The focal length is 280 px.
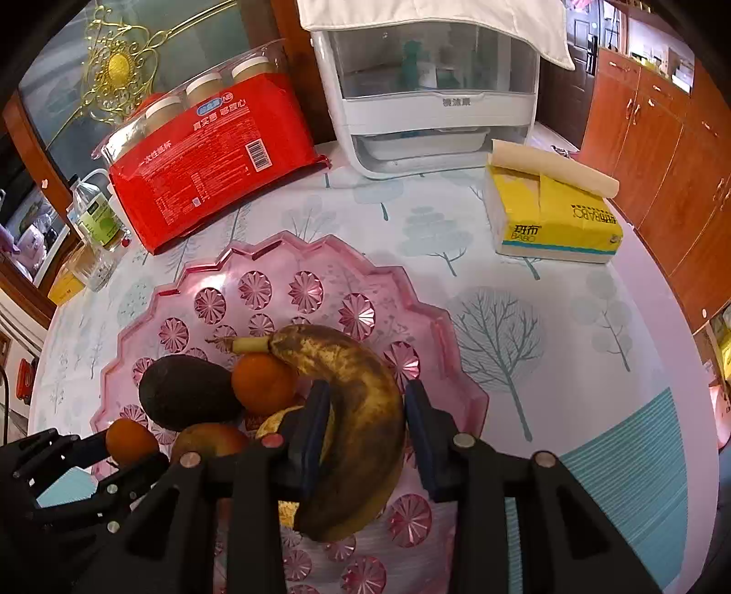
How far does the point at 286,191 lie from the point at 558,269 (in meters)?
0.342

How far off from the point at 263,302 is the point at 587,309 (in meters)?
0.277

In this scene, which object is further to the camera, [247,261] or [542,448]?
[247,261]

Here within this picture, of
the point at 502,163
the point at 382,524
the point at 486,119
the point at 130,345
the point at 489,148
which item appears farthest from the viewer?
the point at 489,148

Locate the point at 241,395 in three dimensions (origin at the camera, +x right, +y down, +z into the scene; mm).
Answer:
(-82, 53, 164)

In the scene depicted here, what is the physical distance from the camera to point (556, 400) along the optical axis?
0.164 m

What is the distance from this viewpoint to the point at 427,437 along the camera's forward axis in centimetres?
8.3

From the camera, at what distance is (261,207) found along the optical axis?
33.4cm

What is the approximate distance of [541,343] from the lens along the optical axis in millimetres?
188

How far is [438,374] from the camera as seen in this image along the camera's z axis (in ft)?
0.433

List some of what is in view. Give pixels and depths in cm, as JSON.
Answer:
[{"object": "reddish apple", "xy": [208, 441], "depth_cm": 13.2}, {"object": "pink plastic fruit tray", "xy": [375, 283], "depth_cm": 16.4}, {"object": "yellow tissue pack", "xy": [553, 215], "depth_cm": 18.8}, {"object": "browned banana", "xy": [352, 421], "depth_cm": 10.8}, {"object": "white appliance", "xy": [434, 92], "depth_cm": 21.4}, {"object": "dark avocado", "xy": [188, 395], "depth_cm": 14.8}]

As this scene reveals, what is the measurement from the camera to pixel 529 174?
0.207 meters

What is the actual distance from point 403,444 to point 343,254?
117 mm

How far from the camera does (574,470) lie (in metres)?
0.134

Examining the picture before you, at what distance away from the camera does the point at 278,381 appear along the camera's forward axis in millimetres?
167

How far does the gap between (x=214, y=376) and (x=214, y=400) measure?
17 millimetres

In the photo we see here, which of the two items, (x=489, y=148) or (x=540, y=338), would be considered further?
(x=489, y=148)

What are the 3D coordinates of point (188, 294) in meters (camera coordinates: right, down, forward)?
(-0.145, -0.016, 0.194)
